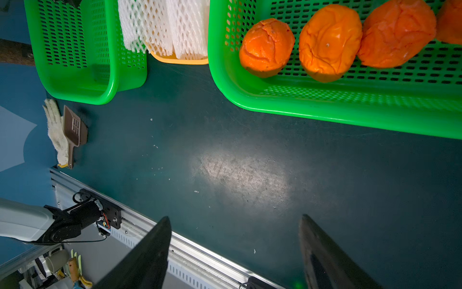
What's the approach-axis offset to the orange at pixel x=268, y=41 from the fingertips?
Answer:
16.0 centimetres or so.
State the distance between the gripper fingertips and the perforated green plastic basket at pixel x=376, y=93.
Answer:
About 23.6 centimetres straight-line.
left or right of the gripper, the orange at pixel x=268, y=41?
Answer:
From what I can see, right.
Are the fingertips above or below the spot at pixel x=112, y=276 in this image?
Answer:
In the image, the fingertips are above the spot at pixel x=112, y=276.
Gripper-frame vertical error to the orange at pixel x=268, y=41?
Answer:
Go 9.6 centimetres up.
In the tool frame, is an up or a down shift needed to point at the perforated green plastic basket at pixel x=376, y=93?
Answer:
The gripper should go up.
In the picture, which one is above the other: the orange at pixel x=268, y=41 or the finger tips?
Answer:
The orange at pixel x=268, y=41 appears above the finger tips in the picture.
